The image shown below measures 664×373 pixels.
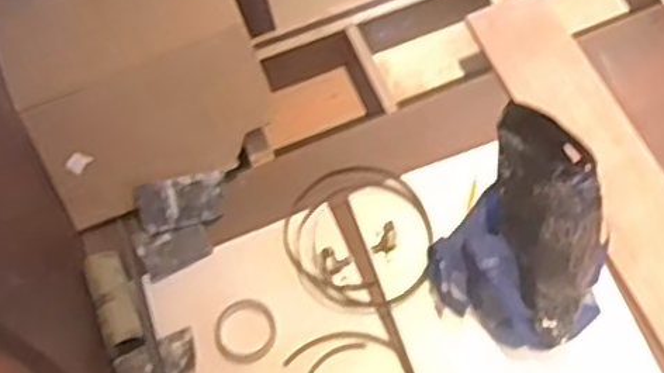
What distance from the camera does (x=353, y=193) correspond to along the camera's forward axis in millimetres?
1263

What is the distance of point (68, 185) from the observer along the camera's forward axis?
122.7 cm

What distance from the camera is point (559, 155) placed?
3.245ft

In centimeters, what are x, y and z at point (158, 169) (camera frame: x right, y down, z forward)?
(-26.8, -2.7, 129.6)

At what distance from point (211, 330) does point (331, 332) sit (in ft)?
0.554

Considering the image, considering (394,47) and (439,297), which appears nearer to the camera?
(439,297)

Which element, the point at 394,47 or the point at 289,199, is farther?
the point at 394,47

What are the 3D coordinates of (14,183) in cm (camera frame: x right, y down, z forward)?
(-39.8, -0.4, 106.3)

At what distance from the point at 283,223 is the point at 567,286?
43.2cm

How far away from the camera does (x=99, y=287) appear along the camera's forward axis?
116.9 cm

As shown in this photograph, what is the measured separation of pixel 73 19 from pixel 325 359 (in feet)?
2.040

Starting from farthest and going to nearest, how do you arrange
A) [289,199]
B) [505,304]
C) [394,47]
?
1. [394,47]
2. [289,199]
3. [505,304]

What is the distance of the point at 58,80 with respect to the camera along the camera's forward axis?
121.8 centimetres

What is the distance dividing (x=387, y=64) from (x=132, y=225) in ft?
1.843

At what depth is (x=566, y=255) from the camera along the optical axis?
97.5cm

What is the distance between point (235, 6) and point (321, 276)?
0.424m

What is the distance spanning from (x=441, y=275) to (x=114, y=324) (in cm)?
45.8

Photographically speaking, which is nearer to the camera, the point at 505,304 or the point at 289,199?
the point at 505,304

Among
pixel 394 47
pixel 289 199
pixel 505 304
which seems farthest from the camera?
pixel 394 47

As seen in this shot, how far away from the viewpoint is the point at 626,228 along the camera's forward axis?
1.212m

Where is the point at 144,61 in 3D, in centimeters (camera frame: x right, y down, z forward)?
(-28.0, -18.9, 124.7)

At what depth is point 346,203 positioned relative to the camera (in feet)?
4.168

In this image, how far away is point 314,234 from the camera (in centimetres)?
120.5
